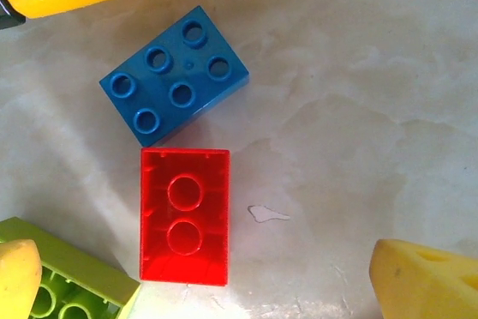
**So is the red brick at pixel column 185, row 216 closer to the fingertips, or the lime brick at pixel column 71, row 289?**
the red brick

**Checking alignment with the six-studded blue brick at pixel column 174, row 83: does the arm go left or right?**
left

**How far ahead of your fingertips is the six-studded blue brick at pixel column 174, row 83, counting only the way the gripper faces?**
47 mm

**In the picture from the camera on the wrist, what's the up/down difference between the six-studded blue brick at pixel column 174, row 83 and the gripper's direction line?**
up 35 mm

